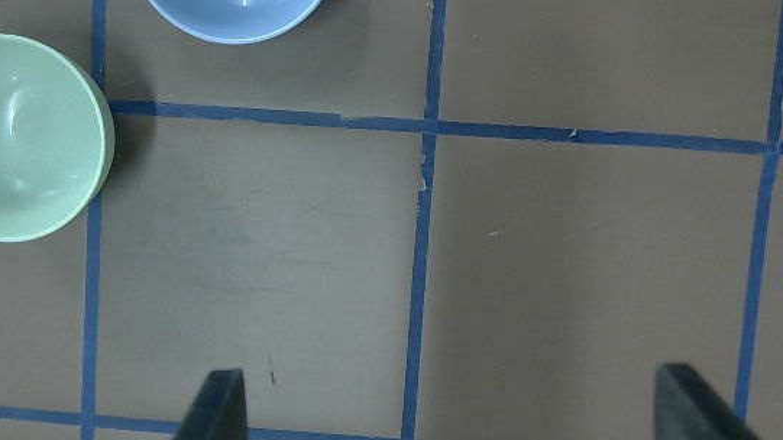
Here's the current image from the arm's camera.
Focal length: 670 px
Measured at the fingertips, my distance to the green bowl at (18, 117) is 17 inches.
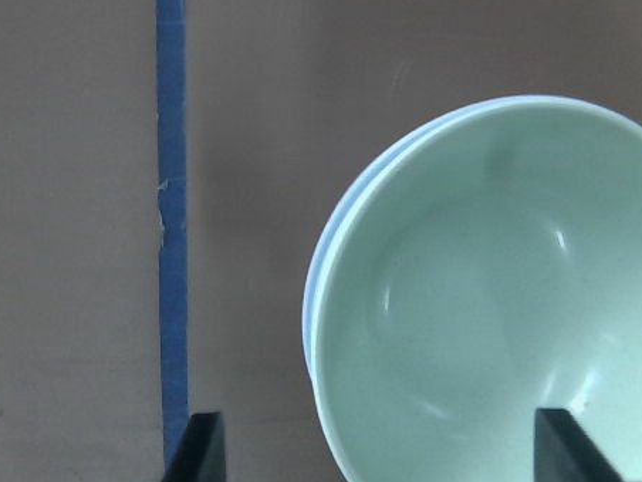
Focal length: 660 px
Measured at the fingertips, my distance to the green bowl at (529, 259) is 4 inches.
